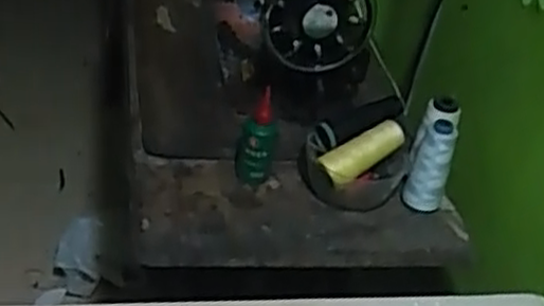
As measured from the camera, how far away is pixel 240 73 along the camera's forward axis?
104.3 cm

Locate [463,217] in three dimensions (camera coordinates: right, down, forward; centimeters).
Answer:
(22.4, 7.5, 93.9)

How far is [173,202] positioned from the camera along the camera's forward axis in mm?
897

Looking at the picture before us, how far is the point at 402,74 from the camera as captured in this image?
112.7cm

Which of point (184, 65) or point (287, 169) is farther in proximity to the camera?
point (184, 65)

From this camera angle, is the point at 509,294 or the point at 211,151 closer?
the point at 509,294

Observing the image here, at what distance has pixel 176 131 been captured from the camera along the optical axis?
977 millimetres

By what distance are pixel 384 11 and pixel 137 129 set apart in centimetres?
46.9

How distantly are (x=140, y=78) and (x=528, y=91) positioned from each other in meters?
0.482

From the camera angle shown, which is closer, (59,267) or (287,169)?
(287,169)

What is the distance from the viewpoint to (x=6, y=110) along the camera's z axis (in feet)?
8.065

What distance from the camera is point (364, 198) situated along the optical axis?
0.926 m

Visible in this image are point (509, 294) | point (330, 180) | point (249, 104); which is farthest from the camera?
point (249, 104)

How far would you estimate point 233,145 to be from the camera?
0.962 meters

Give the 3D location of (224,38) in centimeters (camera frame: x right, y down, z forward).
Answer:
(-6.8, -16.5, 114.9)

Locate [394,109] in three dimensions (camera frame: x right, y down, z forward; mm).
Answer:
(147, -52, 959)

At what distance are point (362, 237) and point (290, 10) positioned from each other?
267 mm

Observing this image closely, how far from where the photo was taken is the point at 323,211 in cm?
89.9

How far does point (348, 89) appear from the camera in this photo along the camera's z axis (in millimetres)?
996

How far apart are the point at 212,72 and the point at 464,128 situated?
339 mm

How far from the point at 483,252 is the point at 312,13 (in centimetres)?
32.9

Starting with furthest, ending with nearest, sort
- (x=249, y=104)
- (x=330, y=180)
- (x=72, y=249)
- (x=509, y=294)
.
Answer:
(x=72, y=249) > (x=249, y=104) > (x=330, y=180) > (x=509, y=294)

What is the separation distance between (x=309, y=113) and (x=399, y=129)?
0.422 feet
